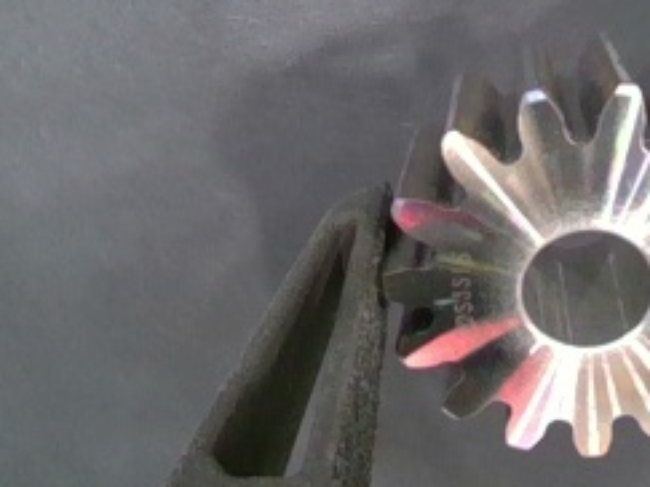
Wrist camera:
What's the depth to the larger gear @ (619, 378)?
0.10 m

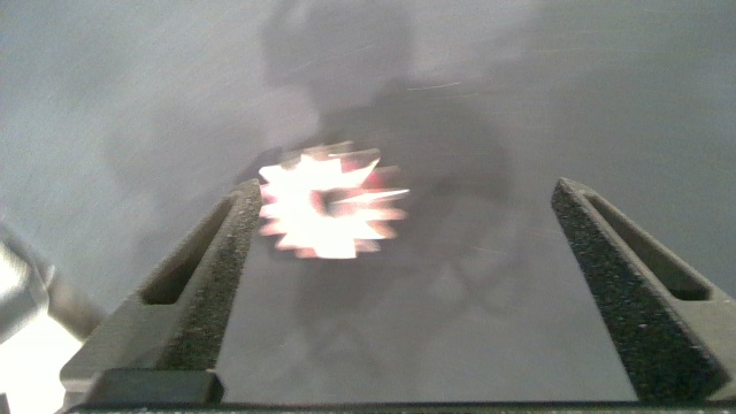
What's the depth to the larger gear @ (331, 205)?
0.15 m

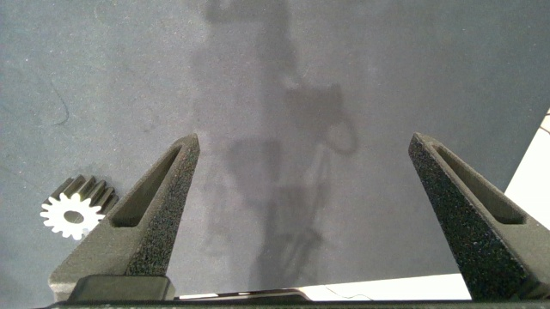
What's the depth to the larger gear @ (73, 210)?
0.24 m

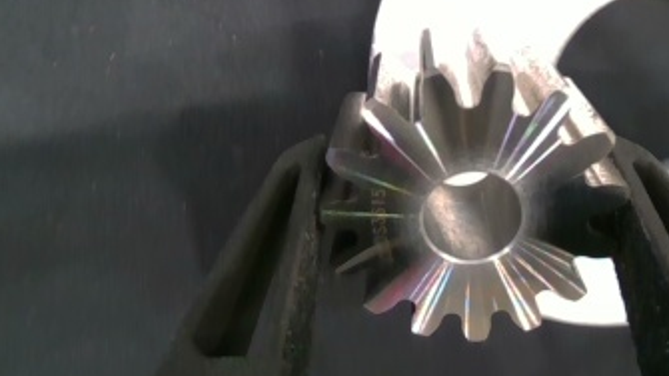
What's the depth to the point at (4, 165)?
0.18 m

